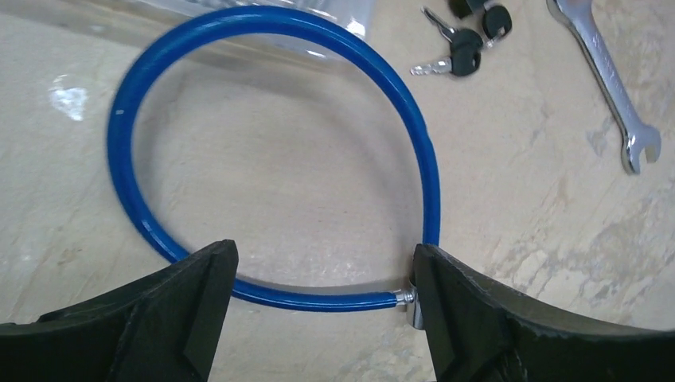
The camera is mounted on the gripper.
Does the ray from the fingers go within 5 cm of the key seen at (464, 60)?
No.
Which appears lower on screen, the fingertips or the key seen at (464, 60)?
The fingertips.
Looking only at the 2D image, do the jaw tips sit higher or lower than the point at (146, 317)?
Higher.
